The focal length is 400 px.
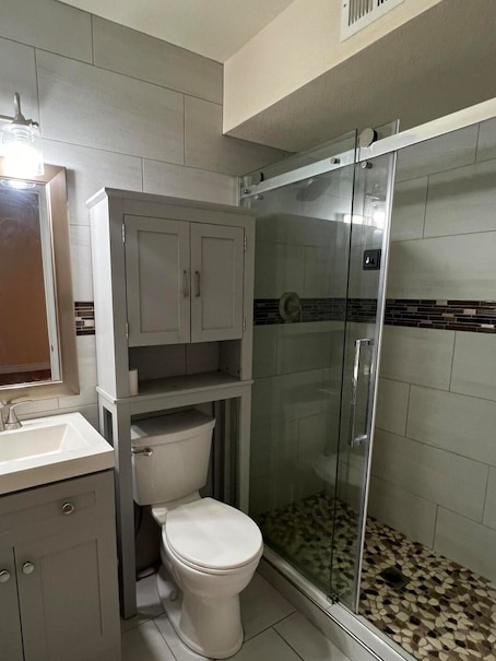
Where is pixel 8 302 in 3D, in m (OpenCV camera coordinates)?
(-0.93, -0.11, 1.45)

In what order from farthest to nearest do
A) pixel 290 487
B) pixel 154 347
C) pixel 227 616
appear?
pixel 290 487
pixel 154 347
pixel 227 616

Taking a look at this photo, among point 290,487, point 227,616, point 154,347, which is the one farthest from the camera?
point 290,487

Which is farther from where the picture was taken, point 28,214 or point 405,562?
point 405,562

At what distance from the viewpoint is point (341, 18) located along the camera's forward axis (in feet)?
4.53

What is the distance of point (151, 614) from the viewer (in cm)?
160

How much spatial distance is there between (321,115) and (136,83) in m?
0.79

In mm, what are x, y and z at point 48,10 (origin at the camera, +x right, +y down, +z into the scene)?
(-741, -1169, 1485)

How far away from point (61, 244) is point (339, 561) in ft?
5.81

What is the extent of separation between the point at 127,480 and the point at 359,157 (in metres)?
1.52

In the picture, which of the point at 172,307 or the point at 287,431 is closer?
the point at 172,307

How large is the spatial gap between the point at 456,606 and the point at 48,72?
274 cm

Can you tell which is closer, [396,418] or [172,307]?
[172,307]

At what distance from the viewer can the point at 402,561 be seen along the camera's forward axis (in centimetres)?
202

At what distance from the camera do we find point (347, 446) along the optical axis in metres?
1.72

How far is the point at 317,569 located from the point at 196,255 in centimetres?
150

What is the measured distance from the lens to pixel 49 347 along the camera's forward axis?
1.55m

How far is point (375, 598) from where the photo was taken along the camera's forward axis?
1.73 meters

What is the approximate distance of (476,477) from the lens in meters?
1.97

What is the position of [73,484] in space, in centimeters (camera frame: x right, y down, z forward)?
(-55, 48, 115)

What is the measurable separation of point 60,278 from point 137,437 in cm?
72

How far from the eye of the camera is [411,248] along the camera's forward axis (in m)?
2.21

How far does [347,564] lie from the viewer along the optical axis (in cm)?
164
